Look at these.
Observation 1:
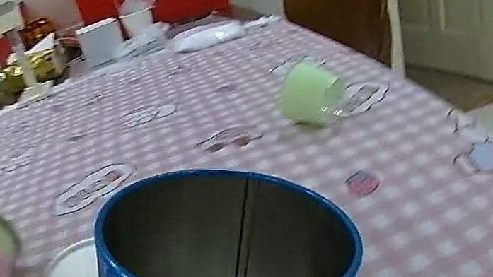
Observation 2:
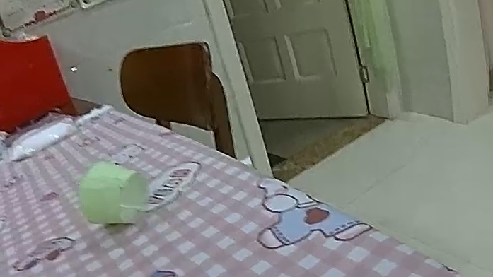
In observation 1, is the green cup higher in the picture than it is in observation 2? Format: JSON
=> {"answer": "yes"}
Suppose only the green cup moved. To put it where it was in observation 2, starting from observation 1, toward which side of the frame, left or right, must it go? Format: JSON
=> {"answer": "left"}
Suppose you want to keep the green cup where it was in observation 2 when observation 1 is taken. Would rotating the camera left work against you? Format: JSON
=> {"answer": "yes"}
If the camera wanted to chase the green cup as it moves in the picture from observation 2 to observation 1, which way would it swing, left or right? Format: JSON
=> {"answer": "right"}
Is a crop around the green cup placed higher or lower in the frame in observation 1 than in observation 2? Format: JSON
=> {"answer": "higher"}
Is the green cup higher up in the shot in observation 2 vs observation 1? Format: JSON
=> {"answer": "no"}
